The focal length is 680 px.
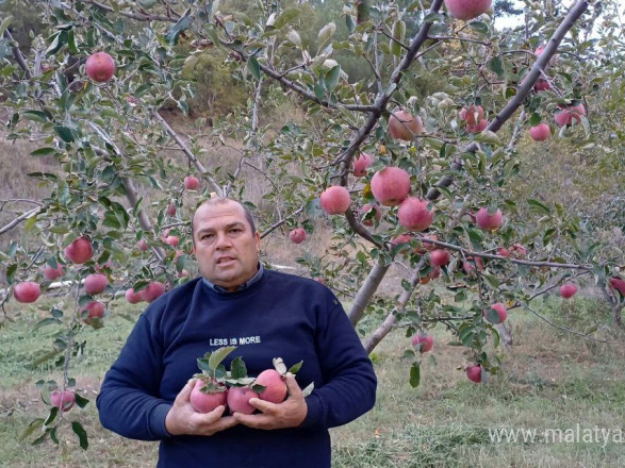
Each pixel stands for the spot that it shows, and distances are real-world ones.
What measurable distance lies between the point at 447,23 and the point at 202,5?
52cm

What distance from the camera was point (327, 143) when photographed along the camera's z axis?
237cm

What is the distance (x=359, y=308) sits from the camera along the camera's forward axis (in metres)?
2.22

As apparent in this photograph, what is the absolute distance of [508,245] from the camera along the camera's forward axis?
194 cm

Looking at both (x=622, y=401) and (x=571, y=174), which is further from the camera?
(x=571, y=174)

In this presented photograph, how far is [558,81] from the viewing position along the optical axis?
1.88 m

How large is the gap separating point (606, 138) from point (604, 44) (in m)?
0.44

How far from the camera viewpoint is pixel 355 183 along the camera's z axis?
81.5 inches

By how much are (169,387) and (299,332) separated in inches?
12.9

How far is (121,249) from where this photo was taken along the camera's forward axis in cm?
176

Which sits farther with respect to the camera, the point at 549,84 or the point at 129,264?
the point at 129,264

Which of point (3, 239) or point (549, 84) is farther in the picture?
point (3, 239)

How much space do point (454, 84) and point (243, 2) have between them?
9795 millimetres

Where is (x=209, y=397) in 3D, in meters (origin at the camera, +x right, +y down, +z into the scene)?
(-0.20, 0.32, 1.32)

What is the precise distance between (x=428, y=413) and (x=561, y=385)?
1.25 meters

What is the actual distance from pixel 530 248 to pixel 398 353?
3976mm

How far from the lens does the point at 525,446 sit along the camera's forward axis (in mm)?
4046

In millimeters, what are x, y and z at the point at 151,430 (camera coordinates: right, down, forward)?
(-339, 415, 1429)

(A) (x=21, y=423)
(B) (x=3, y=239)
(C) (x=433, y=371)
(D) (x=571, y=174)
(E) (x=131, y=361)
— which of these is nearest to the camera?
(E) (x=131, y=361)

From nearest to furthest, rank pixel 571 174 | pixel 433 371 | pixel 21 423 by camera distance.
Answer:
pixel 21 423, pixel 433 371, pixel 571 174

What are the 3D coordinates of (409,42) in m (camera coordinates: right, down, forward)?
(0.20, -0.39, 1.37)

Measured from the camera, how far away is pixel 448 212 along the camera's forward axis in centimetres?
168

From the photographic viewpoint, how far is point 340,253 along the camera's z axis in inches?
113
